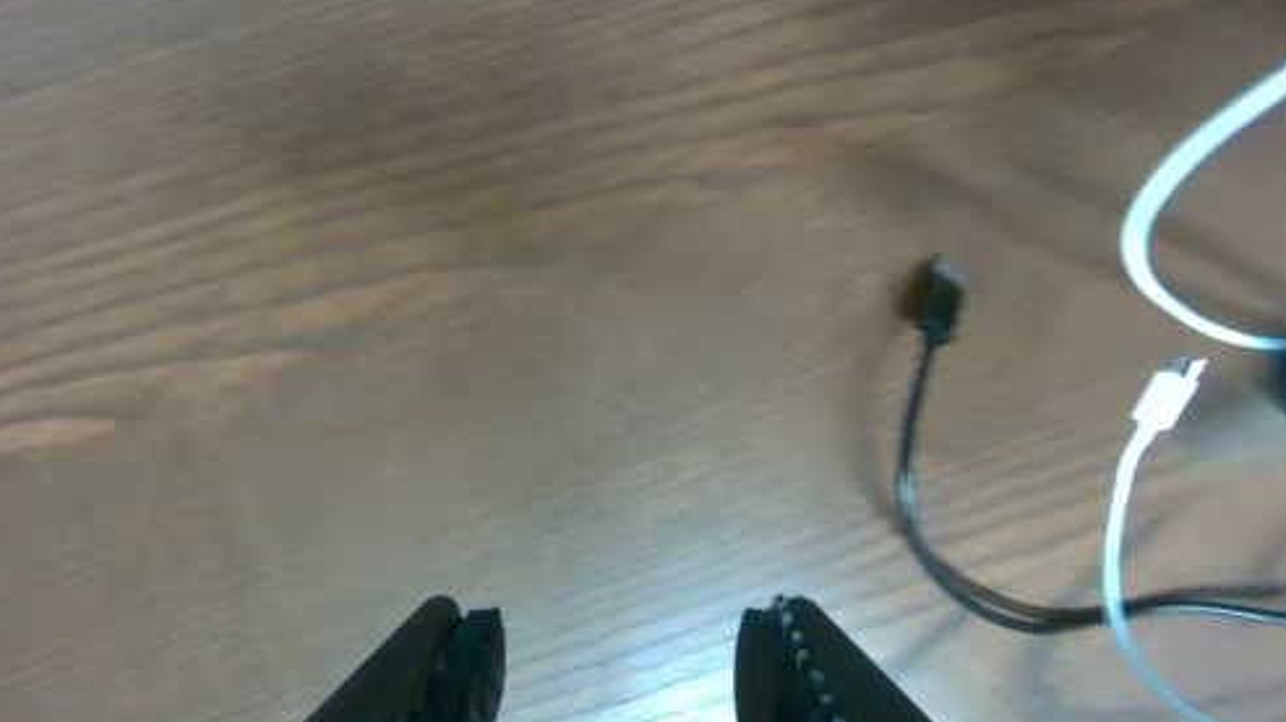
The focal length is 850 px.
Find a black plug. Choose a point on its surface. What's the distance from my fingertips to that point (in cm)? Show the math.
Where the fingertips would meet: at (612, 647), depth ≈ 9.5 cm
Black plug: at (937, 285), depth ≈ 33.4 cm
Ahead = object depth - fingertip depth = 33.4 - 9.5 = 23.9 cm
Right of the fingertips ≈ 12.6 cm
Down from the fingertips ≈ -5.8 cm
Straight-line distance = √(ahead² + right² + down²) = √(23.9² + 12.6² + (-5.8)²) = 27.6 cm
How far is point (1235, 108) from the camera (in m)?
0.35
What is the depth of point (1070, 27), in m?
0.35
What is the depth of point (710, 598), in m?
0.32
